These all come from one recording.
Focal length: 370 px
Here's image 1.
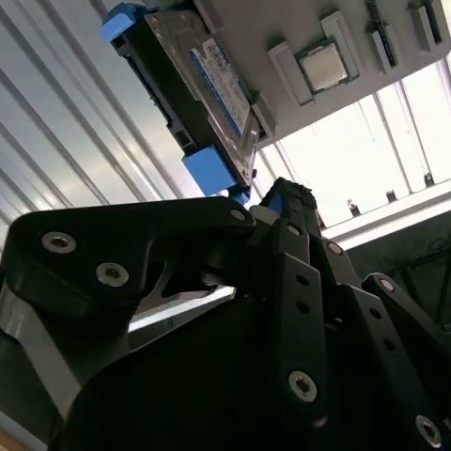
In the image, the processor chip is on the right.
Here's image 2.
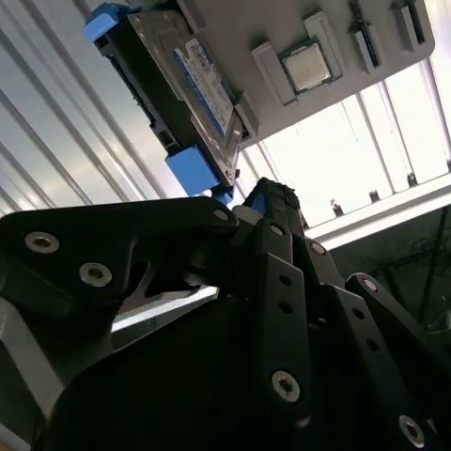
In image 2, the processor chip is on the right.
